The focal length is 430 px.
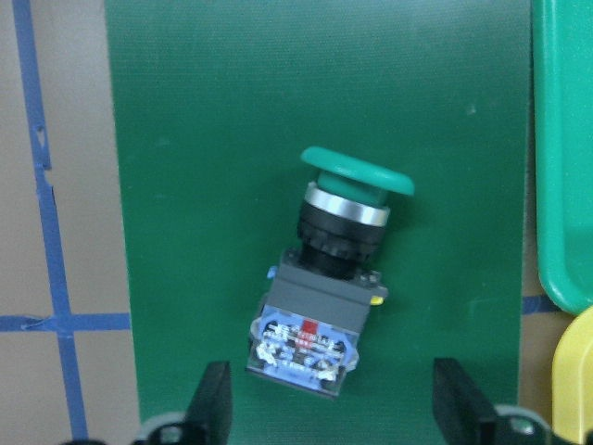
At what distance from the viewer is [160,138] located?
0.159 meters

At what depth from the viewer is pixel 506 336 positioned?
6.27 inches

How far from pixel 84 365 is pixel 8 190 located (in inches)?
4.31

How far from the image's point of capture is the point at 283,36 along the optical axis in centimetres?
15.2

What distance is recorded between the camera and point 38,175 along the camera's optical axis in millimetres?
238

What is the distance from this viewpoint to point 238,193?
6.29 inches

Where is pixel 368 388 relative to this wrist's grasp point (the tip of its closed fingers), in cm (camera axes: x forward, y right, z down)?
(0.6, 1.5, 0.5)

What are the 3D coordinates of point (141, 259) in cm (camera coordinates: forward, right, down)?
(16.5, -6.2, 1.5)

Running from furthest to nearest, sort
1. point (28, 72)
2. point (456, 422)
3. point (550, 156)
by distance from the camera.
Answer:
point (28, 72) → point (550, 156) → point (456, 422)

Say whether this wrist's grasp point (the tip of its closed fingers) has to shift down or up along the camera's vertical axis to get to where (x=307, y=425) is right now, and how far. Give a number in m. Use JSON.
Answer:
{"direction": "down", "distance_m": 0.022}

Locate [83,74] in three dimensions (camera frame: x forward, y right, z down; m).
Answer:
(0.229, -0.117, -0.078)

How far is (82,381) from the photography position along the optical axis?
0.825ft

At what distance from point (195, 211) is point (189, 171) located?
0.015m

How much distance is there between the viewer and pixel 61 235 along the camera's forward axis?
242 mm

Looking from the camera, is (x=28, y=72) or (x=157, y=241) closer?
(x=157, y=241)

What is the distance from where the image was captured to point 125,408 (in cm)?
25.2

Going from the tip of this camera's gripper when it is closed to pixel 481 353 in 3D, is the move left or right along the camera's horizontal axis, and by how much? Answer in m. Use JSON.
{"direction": "right", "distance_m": 0.057}

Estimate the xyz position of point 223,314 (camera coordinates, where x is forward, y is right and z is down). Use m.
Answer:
(0.166, -0.030, 0.037)

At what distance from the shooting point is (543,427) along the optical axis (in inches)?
4.12

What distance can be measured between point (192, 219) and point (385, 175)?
7.5 centimetres

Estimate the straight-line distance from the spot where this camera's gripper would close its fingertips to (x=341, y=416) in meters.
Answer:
0.020

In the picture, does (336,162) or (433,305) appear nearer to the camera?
(336,162)

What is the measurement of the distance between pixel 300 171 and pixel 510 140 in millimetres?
75

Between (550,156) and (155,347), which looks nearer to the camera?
(155,347)

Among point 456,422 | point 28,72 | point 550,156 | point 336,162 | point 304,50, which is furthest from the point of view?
point 28,72

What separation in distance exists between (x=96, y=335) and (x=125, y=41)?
0.558 ft

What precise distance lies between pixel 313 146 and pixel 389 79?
0.035m
